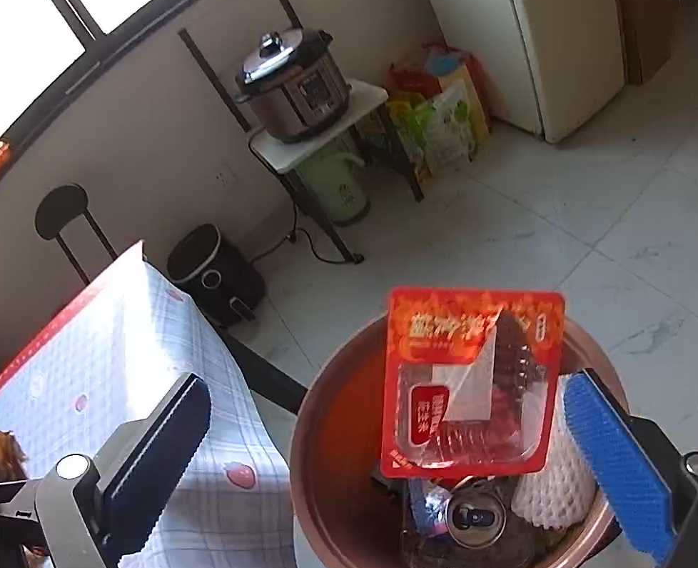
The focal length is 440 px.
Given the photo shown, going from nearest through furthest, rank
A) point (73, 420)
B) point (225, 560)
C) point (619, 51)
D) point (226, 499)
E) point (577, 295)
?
point (225, 560)
point (226, 499)
point (73, 420)
point (577, 295)
point (619, 51)

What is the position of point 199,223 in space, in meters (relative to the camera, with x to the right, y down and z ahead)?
(-0.550, -0.214, 1.537)

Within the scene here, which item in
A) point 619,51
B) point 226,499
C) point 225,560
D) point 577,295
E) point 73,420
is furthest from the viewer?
point 619,51

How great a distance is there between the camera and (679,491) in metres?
0.06

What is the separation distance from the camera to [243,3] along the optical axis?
116.2cm

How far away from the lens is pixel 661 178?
1055 mm

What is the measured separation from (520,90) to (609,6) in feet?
1.50

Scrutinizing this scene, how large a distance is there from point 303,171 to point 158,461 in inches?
51.62

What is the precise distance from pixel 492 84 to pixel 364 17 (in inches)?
20.48

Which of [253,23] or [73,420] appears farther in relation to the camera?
[253,23]

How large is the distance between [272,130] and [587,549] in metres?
1.20

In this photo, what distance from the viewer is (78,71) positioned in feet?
3.67

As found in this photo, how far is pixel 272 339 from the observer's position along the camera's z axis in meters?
1.41

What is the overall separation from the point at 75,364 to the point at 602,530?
621mm

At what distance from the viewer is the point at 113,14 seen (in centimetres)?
109.8

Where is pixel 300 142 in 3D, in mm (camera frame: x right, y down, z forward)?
(-138, -390, 1176)

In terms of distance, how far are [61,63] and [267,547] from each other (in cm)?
151.5

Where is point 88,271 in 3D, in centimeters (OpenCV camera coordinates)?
(-94.1, -2.5, 138.9)

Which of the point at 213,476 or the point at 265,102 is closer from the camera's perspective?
the point at 213,476

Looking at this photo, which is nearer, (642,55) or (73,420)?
(73,420)

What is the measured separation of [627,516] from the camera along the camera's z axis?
0.07m

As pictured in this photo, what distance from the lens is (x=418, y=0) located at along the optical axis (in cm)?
138.6

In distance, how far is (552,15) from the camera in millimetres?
987
